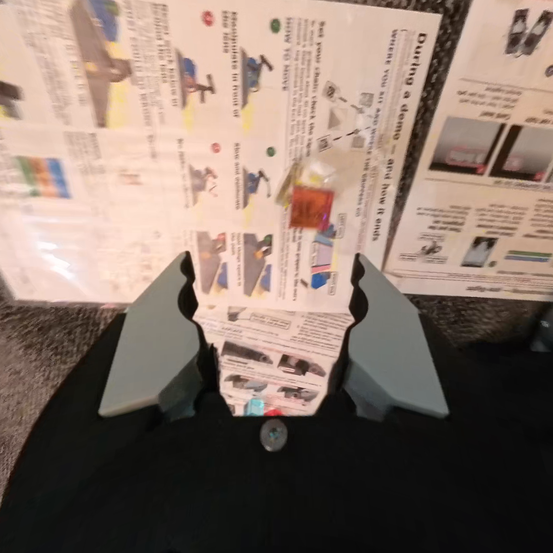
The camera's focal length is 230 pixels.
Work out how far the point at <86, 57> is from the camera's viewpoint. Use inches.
7 in

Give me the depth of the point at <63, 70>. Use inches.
7 in

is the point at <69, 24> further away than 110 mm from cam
yep

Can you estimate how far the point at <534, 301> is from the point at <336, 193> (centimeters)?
32 cm

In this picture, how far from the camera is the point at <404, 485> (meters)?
0.04 m

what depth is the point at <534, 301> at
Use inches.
12 in

